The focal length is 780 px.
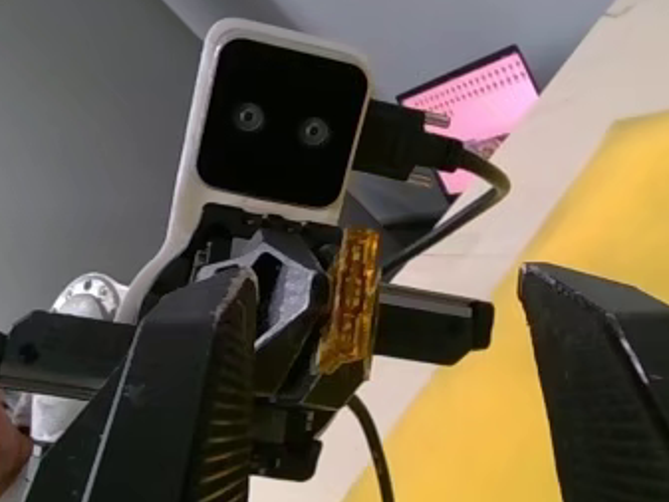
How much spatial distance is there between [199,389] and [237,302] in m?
0.02

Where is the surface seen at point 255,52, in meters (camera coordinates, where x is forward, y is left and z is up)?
(0.196, 0.020, 0.051)

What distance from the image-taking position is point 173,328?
7.7cm

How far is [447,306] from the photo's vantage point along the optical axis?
0.618 feet

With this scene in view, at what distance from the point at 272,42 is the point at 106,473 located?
152mm

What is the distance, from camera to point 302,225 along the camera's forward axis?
0.20 m

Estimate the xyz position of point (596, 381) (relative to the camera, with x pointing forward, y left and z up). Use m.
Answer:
(0.080, -0.027, -0.013)

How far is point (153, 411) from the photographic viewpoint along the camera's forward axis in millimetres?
67

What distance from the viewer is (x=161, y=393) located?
0.226ft

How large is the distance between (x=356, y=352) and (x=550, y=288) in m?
0.03

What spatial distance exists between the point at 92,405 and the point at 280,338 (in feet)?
0.22

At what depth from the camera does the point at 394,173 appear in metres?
0.21

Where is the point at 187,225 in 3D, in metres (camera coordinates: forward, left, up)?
(0.208, 0.039, 0.007)

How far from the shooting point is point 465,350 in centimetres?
18.5

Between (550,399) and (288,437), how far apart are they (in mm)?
96

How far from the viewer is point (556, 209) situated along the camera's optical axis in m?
0.57

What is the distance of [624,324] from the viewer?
3.01 inches
